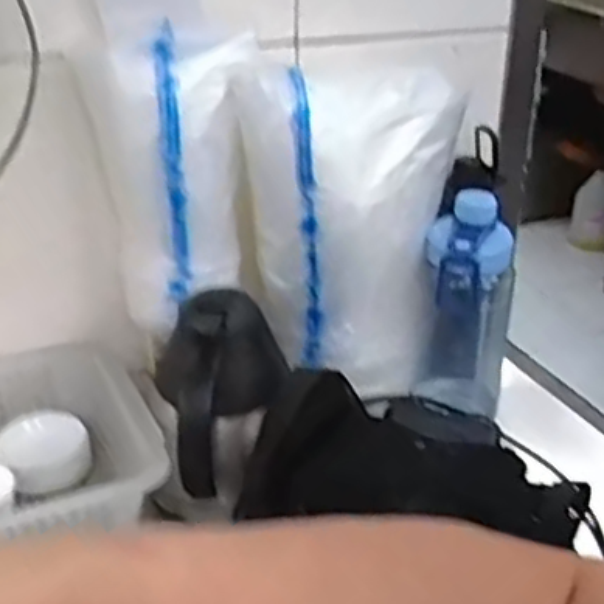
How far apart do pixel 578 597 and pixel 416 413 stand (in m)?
0.431

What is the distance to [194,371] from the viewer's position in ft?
2.208

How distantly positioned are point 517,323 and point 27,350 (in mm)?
2038

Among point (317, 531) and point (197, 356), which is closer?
point (317, 531)

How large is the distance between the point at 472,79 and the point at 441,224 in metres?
0.167

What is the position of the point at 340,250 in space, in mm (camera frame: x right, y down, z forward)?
(34, -42, 755)

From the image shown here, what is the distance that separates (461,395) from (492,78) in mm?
321

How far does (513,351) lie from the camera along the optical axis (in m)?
2.636

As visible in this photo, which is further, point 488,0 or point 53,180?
point 488,0

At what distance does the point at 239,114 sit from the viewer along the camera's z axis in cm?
71.8

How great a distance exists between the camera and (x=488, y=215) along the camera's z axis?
78.5 centimetres

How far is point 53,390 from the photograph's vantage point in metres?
0.829

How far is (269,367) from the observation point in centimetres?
71.8

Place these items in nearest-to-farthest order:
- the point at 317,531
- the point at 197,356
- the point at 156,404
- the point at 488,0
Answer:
1. the point at 317,531
2. the point at 197,356
3. the point at 156,404
4. the point at 488,0

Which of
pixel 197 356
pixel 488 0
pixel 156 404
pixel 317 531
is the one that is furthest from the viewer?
pixel 488 0

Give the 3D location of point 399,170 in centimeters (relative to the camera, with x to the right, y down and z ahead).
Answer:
(8.4, -11.0, 75.5)

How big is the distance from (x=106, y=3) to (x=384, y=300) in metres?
0.317

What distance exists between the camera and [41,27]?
68.7 cm

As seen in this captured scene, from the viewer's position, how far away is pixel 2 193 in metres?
0.753

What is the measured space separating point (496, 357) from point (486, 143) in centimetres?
21.6

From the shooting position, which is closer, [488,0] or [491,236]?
[491,236]

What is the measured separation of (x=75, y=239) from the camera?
78.8 centimetres

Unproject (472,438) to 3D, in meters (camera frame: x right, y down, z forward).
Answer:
(0.143, 0.115, 0.732)
